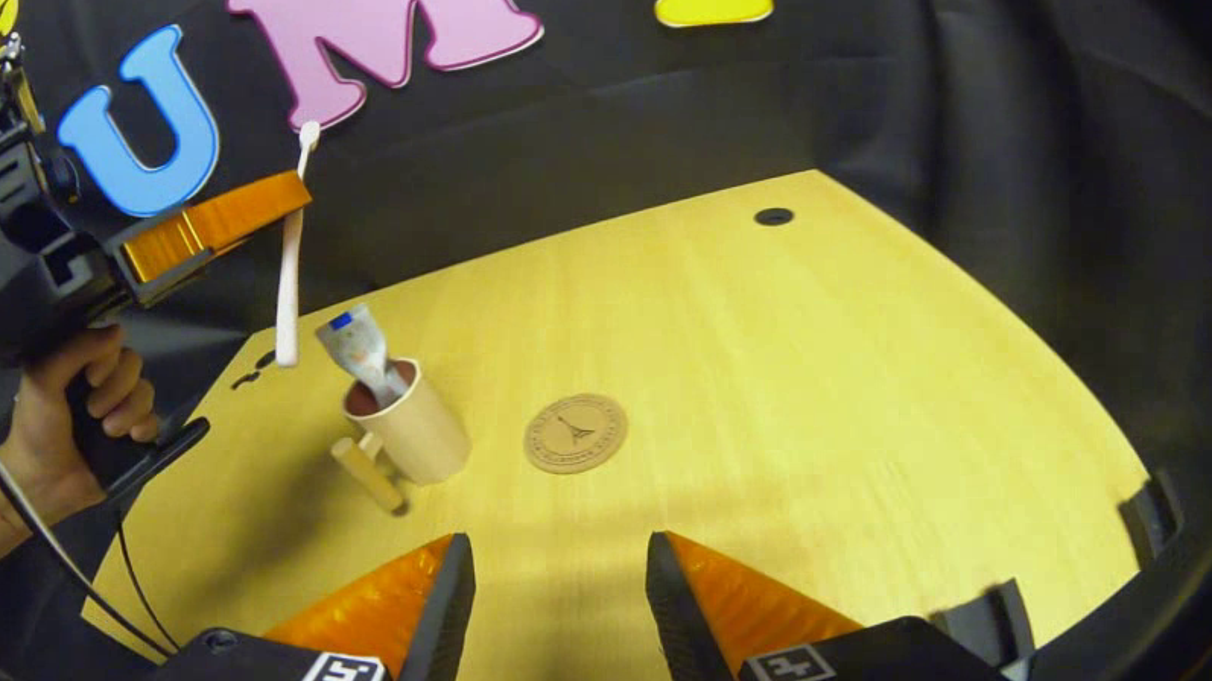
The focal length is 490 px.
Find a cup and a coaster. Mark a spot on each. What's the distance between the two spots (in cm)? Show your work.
Cup: at (414, 427), depth ≈ 35.3 cm
Coaster: at (577, 432), depth ≈ 39.0 cm
Offset in the image plane ≈ 12.5 cm
Depth offset = 39.0 - 35.3 = 3.7 cm
Distance = sqrt(offset in the image plane^2 + depth offset^2) = sqrt(12.5^2 + 3.7^2) = 13.0 cm
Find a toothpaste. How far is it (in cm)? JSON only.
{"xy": [353, 336], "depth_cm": 35.2}
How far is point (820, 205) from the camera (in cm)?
57.1
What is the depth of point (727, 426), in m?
0.340
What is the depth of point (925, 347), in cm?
31.7
